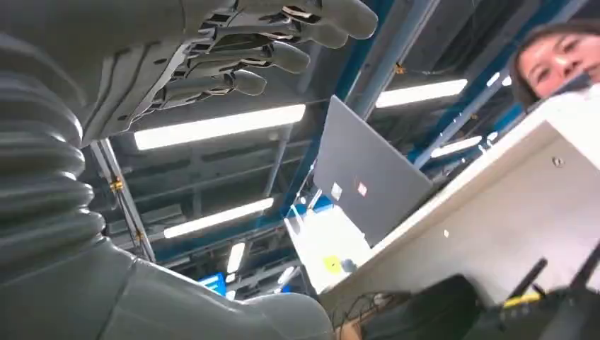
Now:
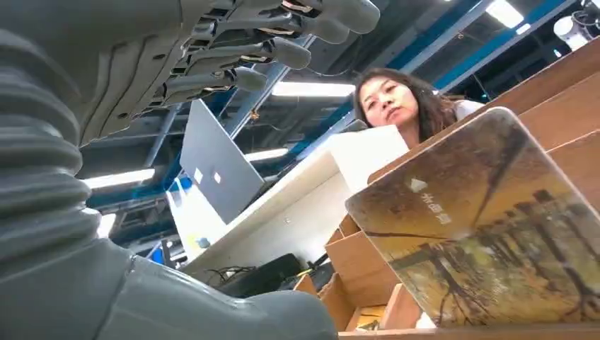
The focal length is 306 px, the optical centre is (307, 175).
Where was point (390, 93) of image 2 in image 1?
[572, 52]
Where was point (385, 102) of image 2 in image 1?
[569, 64]
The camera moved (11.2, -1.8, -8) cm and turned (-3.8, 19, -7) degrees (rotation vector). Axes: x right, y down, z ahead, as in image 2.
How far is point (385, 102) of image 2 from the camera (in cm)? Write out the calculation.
Match in image 1: (569, 64)
Lens distortion: small
With the camera's turn undone = (569, 64) rotated by (3.8, -19, 7) degrees = (441, 86)
Shift in x = 441 - 385 = 56 px
Pixels from centre = 441 - 307 = 134 px
Depth = (focal length · move right - pixels from centre · move ahead) / shift = (306 · 11.2 - 134 · (-8)) / 56 = (3427.2 - (-1072)) / 56 = 4499.2 / 56 = 80.3 cm
